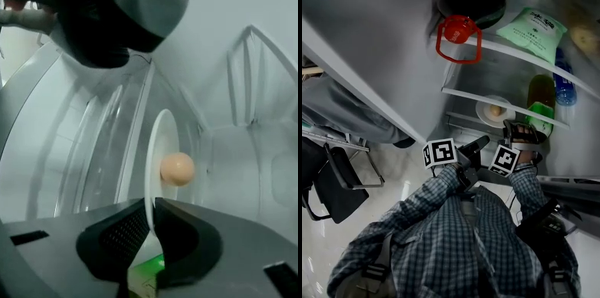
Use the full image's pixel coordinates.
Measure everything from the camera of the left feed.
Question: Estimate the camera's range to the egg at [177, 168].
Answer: 5.0 inches

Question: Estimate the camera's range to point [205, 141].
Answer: 13.5 inches

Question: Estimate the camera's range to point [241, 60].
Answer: 5.0 inches

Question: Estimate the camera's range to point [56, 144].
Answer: 7.1 inches

